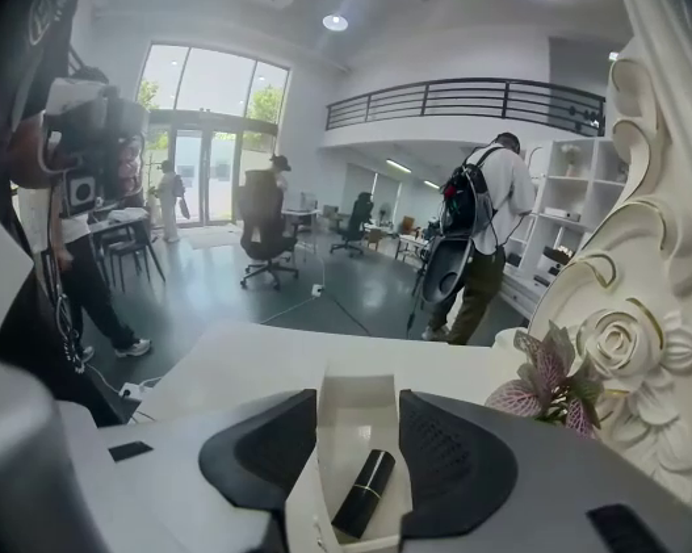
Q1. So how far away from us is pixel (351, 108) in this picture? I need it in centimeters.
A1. 401 cm.

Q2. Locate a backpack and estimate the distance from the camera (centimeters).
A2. (465, 201), 100 cm

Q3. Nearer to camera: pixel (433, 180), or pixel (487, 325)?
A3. Pixel (487, 325).

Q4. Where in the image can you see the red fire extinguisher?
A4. Red fire extinguisher not found.

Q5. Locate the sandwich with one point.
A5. Not in this picture.

